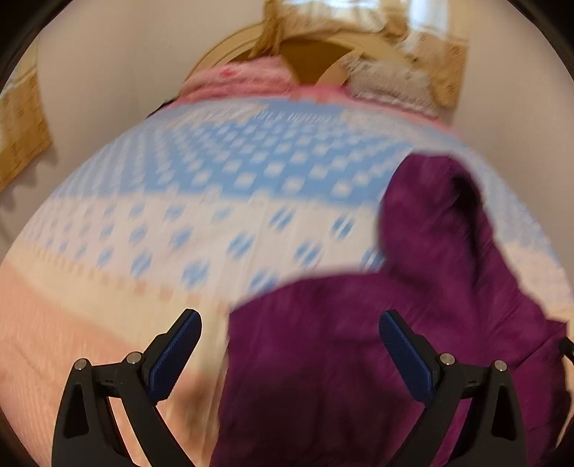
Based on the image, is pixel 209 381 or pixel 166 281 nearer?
pixel 209 381

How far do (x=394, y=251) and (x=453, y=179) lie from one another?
181mm

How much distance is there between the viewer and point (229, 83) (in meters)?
0.827

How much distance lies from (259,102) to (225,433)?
0.949 metres

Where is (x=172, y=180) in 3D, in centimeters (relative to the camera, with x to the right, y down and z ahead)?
(-20.4, -11.8, 33.5)

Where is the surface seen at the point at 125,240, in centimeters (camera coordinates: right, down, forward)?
(-22.3, -0.9, 24.1)

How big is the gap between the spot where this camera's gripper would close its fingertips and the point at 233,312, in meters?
0.058

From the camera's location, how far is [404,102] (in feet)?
2.974

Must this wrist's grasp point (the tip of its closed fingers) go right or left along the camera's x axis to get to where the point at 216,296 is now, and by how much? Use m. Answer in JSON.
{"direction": "left", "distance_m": 0.069}

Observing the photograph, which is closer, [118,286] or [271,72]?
[118,286]

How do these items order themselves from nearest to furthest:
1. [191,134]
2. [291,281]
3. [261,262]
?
[291,281]
[261,262]
[191,134]

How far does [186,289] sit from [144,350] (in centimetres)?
7.6

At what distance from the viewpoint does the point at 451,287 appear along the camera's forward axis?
0.605 ft

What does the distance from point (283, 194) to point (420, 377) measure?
0.281 meters

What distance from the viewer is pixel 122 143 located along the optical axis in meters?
0.522

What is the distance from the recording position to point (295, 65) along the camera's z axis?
3.489 feet

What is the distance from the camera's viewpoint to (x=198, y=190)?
0.312 meters

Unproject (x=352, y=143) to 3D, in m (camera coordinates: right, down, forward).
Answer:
(0.147, -0.242, 0.459)

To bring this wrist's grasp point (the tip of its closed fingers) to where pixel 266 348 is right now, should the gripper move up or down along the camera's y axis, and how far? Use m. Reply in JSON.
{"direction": "down", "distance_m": 0.035}

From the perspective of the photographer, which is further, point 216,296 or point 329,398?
point 216,296

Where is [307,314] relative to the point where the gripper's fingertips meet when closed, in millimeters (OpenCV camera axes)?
(14, 17, 36)

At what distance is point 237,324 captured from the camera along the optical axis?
156 mm

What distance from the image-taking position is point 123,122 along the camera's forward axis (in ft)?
4.060

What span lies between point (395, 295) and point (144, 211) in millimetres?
344

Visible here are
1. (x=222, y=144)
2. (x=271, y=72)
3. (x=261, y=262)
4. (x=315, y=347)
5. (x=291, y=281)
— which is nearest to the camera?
(x=315, y=347)

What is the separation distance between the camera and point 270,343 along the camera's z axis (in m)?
0.144

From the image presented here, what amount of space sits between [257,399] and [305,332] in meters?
0.060
